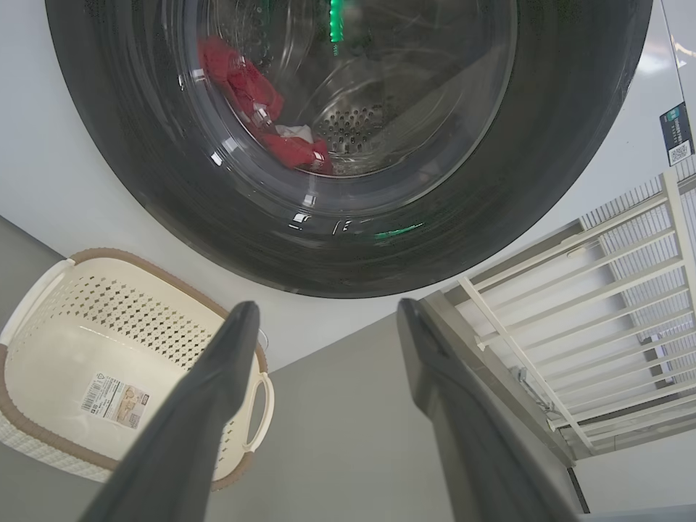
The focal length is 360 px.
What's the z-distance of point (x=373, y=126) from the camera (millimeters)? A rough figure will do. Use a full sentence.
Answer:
In this image, the depth of point (x=373, y=126) is roughly 438 millimeters.
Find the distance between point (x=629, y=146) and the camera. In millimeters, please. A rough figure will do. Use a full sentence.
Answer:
The camera is separated from point (x=629, y=146) by 371 millimeters.
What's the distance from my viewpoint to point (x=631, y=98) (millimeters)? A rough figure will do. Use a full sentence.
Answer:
Seen from the camera, point (x=631, y=98) lies at a depth of 339 millimeters.
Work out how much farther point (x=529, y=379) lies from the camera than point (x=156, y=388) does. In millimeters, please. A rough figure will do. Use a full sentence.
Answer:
The camera's distance to point (x=529, y=379) is greater than its distance to point (x=156, y=388) by 1407 millimeters.
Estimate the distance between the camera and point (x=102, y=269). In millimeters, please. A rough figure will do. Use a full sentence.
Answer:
Relative to the camera, point (x=102, y=269) sits at a depth of 415 millimeters.
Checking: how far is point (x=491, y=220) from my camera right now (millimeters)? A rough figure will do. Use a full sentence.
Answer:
The scene depth at point (x=491, y=220) is 380 millimeters.
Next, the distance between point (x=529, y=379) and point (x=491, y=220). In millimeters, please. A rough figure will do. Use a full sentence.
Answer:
The distance of point (x=529, y=379) from point (x=491, y=220) is about 1839 millimeters.
